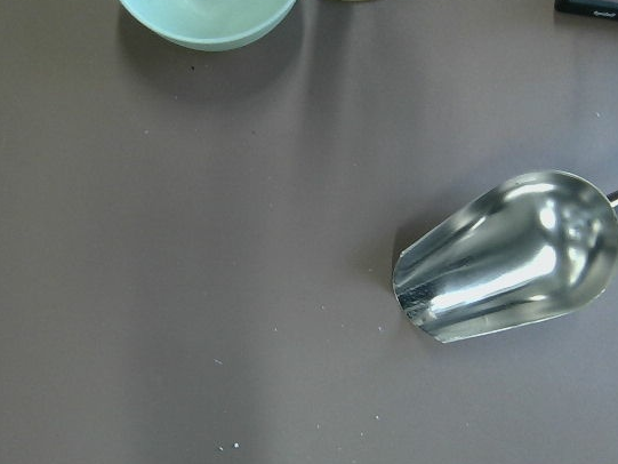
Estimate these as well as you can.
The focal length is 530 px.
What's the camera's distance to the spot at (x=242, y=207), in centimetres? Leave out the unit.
38.3
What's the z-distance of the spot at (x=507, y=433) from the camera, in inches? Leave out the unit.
14.8
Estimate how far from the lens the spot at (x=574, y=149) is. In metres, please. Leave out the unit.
0.388
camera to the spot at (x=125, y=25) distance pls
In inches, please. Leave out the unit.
15.3
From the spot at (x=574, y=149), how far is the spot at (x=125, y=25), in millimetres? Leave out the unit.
341
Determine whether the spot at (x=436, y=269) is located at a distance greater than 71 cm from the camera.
no
